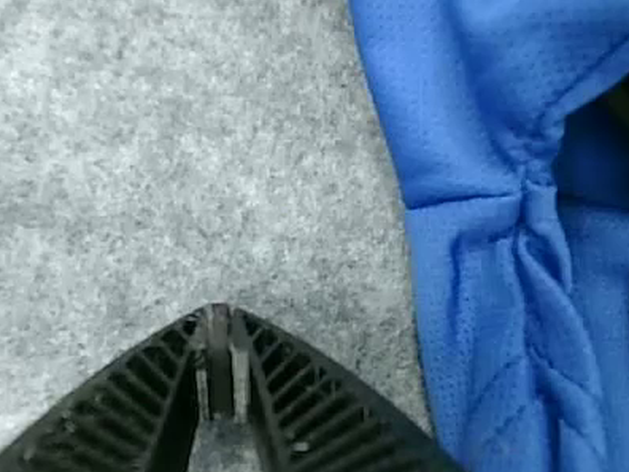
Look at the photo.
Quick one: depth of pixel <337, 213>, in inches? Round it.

That's 5 in.

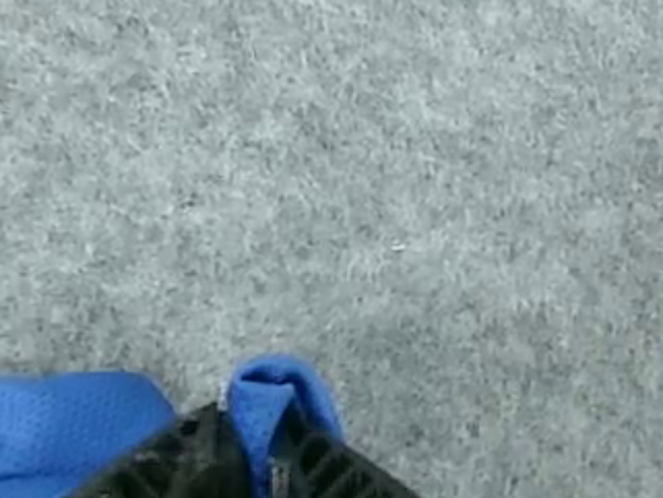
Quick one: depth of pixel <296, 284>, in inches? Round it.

That's 7 in.

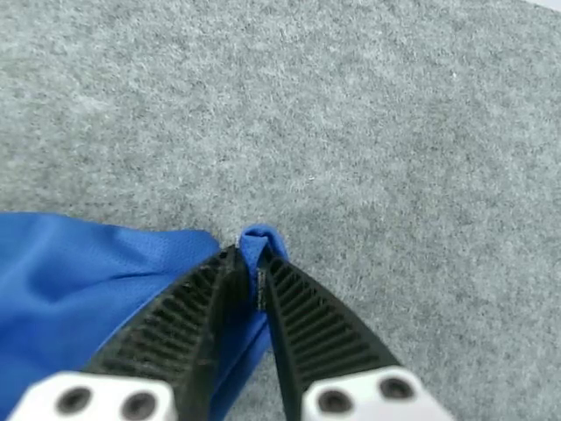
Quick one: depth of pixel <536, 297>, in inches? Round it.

That's 8 in.

